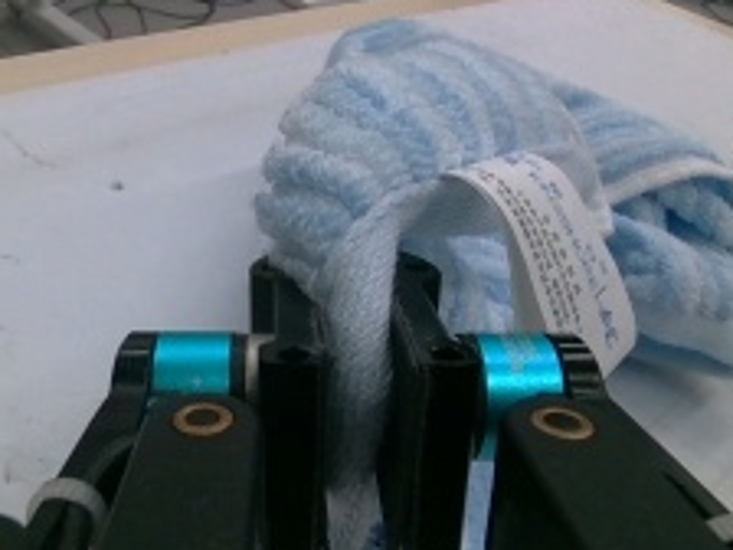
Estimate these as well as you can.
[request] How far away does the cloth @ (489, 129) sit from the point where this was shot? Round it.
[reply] 6 inches
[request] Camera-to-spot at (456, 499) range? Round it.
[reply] 3 inches
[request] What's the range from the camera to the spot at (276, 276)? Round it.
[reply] 5 inches
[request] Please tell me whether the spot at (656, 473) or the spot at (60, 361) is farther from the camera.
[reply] The spot at (60, 361)
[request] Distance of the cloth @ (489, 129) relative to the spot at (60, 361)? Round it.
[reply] 6 inches
